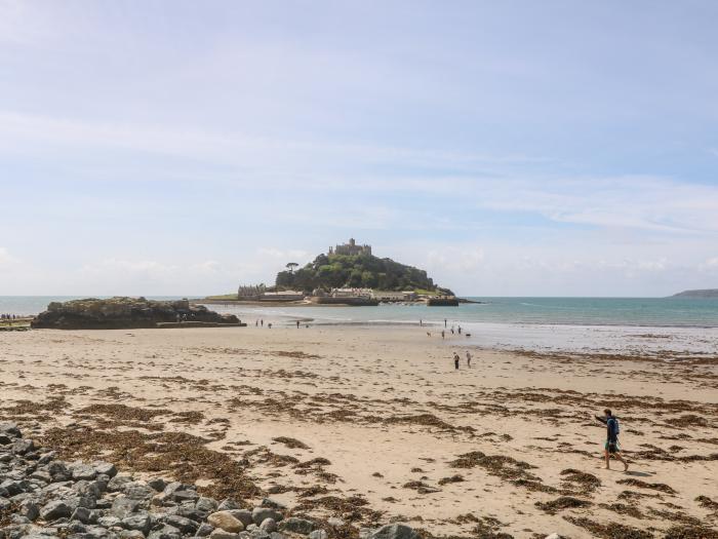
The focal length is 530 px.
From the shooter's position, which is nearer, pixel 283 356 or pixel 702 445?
pixel 702 445

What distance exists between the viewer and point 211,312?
70750 millimetres

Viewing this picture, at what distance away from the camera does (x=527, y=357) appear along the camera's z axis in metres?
38.1

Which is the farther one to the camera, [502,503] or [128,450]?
[128,450]

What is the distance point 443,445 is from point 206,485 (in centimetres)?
622

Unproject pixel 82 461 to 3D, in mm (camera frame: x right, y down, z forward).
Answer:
(-5844, 4055, 11109)

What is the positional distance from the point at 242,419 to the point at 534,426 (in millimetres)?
8961

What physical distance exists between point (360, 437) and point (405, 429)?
5.52ft

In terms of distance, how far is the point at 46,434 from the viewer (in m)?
13.1

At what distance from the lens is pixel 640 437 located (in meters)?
15.3

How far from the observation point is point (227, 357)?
33.1 meters

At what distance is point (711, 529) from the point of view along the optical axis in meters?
8.81

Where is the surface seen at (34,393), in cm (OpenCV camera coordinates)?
(-1144, 437, 1852)

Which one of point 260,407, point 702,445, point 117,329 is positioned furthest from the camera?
point 117,329

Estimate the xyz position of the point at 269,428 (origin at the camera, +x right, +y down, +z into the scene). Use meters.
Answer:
(-2.52, 4.47, 14.78)

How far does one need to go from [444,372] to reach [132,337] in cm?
3137

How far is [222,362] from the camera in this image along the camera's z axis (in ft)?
99.0

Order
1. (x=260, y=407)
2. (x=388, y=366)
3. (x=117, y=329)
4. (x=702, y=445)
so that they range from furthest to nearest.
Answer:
(x=117, y=329) → (x=388, y=366) → (x=260, y=407) → (x=702, y=445)

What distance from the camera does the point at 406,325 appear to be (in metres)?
76.5

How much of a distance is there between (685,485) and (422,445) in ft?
19.1

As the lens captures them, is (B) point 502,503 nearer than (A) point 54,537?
No

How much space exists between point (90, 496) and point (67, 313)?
185 ft

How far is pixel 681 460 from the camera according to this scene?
12922 millimetres
